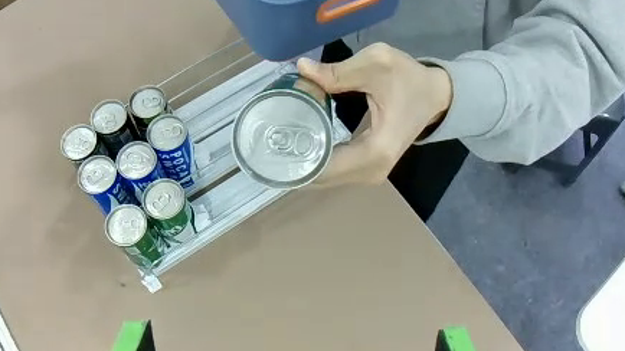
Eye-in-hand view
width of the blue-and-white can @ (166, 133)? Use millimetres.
About 46mm.

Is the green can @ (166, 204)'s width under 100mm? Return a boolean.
True

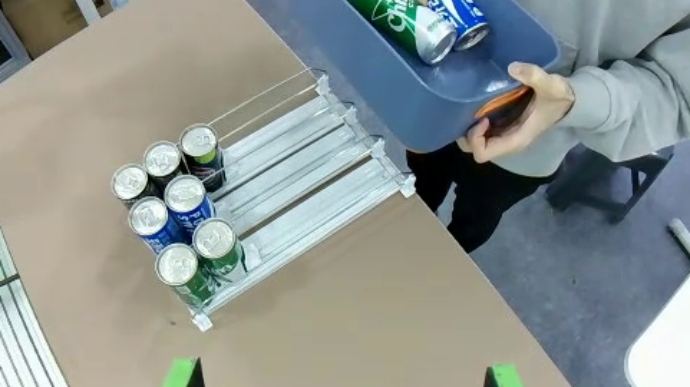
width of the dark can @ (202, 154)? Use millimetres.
About 50mm.

